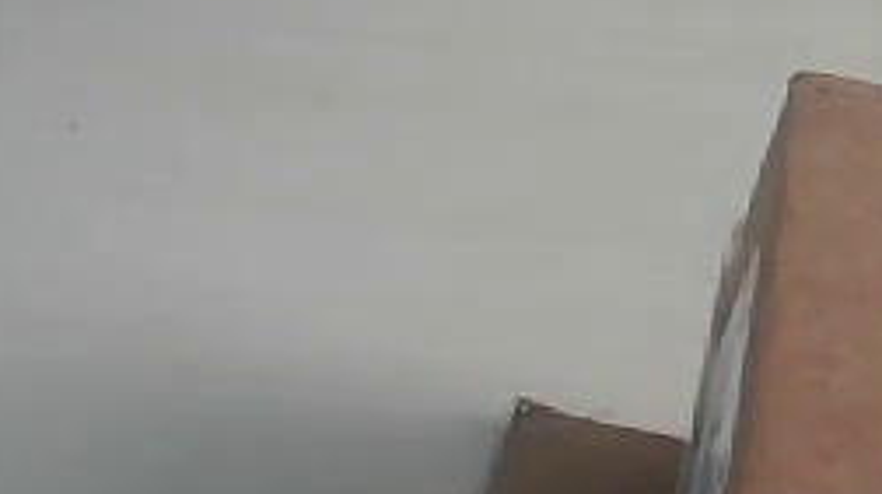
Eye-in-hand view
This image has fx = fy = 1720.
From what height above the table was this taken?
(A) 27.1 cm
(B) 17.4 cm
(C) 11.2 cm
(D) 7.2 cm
(A)
